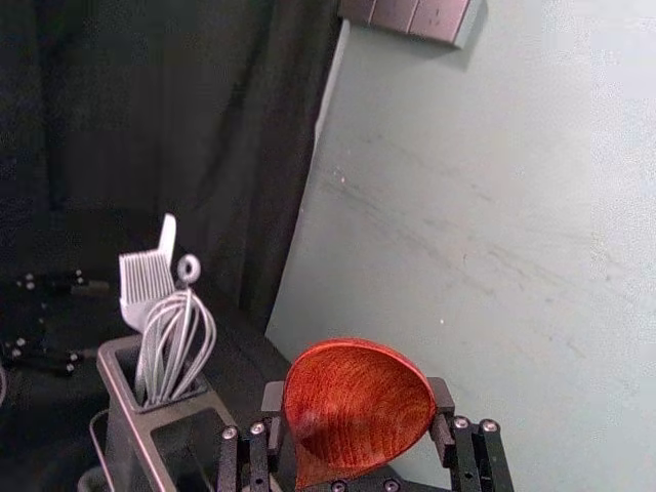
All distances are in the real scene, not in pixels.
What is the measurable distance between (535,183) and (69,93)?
752 millimetres

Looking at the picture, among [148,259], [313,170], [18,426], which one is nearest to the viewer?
[148,259]

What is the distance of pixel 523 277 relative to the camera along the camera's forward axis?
63.4 centimetres

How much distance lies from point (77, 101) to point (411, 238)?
2.046ft

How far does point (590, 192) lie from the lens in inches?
21.98

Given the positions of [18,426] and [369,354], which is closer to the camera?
[369,354]

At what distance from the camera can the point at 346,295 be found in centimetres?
89.0

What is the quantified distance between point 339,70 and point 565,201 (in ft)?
1.64

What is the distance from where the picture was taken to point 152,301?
273 millimetres

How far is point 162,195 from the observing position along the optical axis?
2.708 feet

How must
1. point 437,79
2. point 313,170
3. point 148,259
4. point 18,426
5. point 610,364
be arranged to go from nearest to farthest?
point 148,259 < point 18,426 < point 610,364 < point 437,79 < point 313,170

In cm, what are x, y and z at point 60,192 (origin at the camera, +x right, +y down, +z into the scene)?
(-48.0, -9.9, 72.1)

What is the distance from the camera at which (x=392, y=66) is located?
0.74 meters

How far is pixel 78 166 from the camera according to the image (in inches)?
28.13

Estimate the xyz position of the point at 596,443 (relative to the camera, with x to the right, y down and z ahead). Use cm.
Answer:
(39.7, 29.1, 59.1)

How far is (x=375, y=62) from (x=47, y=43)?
21.35 inches

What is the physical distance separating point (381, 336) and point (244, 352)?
34.8cm

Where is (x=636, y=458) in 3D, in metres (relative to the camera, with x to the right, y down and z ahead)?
(0.431, 0.296, 0.560)

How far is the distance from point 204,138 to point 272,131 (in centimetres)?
13.9

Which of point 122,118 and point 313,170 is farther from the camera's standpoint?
point 313,170

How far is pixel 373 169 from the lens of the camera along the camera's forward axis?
0.80m

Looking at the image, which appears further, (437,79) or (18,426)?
(437,79)

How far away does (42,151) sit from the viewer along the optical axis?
2.187ft
